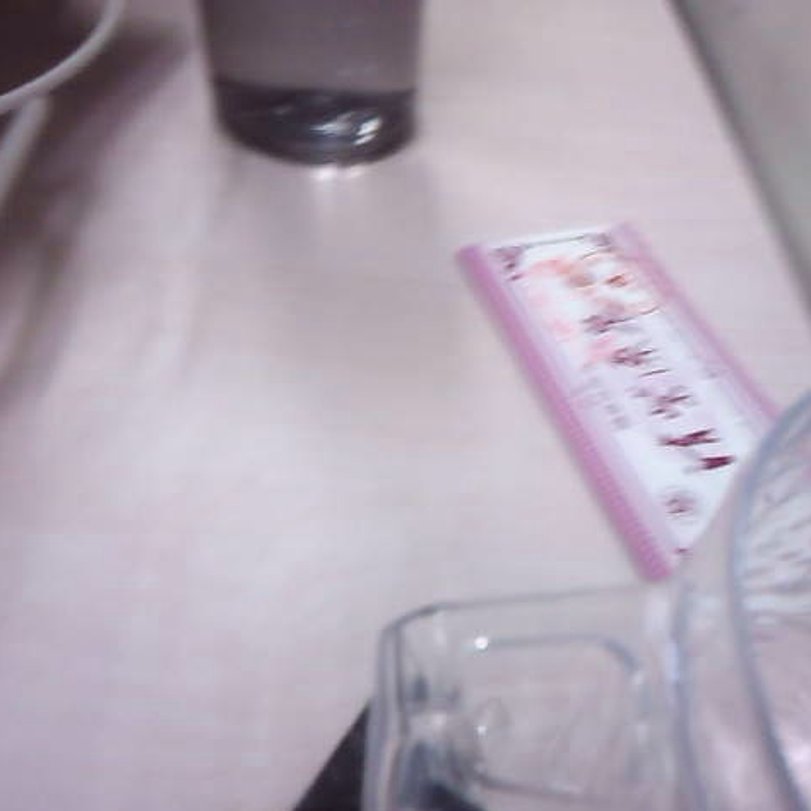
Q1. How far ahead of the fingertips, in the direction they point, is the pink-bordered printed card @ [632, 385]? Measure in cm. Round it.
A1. Something like 12 cm.

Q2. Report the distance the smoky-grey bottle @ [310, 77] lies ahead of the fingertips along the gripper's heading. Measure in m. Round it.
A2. I'd say 0.20 m.

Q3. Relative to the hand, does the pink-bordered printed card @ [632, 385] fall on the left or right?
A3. The pink-bordered printed card @ [632, 385]? right.

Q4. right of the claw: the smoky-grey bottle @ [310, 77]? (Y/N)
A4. N

